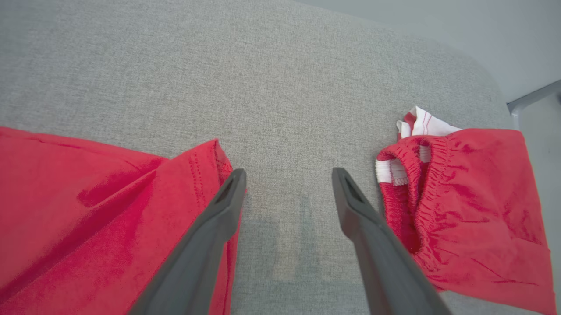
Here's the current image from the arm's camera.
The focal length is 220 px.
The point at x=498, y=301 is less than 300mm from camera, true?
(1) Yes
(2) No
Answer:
1
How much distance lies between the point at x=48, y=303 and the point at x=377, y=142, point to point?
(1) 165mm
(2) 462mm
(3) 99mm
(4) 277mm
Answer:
4
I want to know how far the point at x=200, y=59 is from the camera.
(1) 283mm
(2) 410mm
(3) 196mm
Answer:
3
